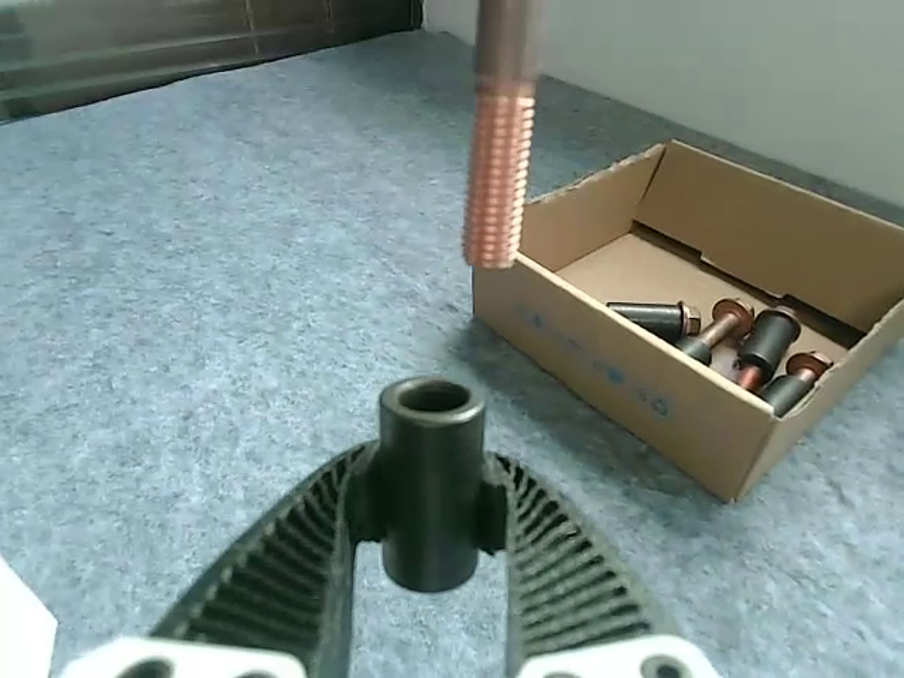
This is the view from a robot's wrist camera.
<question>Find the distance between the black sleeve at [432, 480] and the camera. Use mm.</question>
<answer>107</answer>
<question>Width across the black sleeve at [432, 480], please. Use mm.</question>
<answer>19</answer>
